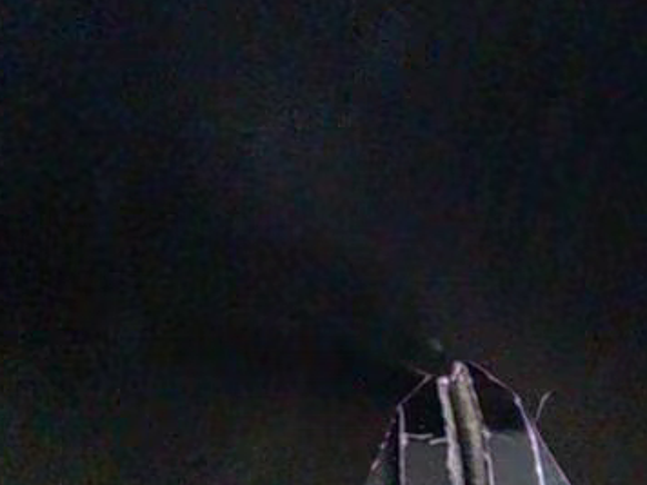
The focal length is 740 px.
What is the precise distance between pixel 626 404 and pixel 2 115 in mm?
90

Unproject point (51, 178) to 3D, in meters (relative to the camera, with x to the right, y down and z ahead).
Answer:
(-0.032, -0.007, 0.089)

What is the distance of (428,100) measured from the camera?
91 millimetres

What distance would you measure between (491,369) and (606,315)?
24 mm

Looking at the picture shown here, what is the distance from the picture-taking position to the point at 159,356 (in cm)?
10.3

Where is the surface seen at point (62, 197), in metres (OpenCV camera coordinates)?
(-0.031, -0.005, 0.090)

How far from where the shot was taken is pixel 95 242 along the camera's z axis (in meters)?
0.094

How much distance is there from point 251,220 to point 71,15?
0.101ft

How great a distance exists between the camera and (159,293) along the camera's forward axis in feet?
0.325

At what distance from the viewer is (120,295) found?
0.322 feet

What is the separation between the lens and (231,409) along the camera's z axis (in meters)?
0.101

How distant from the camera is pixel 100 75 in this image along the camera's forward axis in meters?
0.084

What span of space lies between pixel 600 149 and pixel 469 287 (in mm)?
26

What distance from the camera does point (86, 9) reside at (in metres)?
0.081

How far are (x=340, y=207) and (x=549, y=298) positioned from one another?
3.6 centimetres

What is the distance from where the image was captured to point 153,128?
0.087 metres

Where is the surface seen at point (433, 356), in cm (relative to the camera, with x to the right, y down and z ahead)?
(1.5, 1.5, 9.7)
